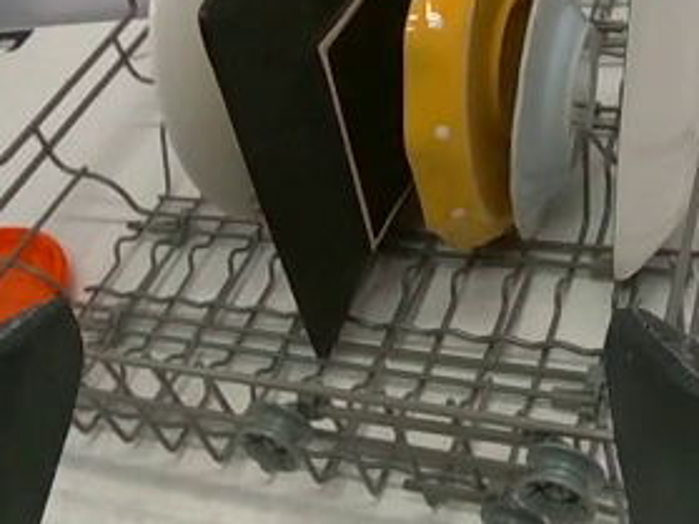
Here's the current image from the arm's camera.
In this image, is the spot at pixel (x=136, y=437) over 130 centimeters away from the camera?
No
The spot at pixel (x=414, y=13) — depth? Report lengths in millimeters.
About 431 millimeters
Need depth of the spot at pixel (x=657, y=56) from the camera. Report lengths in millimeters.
About 398 millimeters
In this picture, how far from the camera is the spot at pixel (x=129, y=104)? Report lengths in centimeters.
About 78.4 centimeters
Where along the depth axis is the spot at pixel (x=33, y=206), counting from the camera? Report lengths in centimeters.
About 72.4 centimeters
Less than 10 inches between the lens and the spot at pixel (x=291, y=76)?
No
